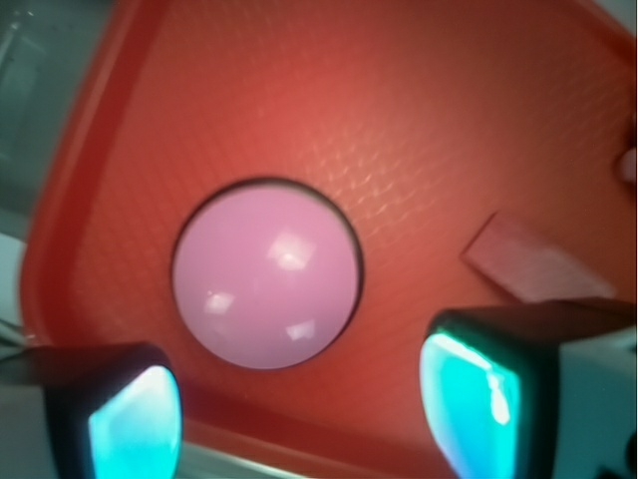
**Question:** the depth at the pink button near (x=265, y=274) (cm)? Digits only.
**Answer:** 12.4

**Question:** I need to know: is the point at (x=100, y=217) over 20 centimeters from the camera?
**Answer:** no

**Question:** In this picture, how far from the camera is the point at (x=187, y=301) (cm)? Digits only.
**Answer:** 12.4

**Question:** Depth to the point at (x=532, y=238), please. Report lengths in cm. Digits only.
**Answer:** 15.5

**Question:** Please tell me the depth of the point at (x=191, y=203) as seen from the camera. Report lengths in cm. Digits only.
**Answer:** 15.6

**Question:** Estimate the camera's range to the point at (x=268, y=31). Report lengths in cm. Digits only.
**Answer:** 15.9

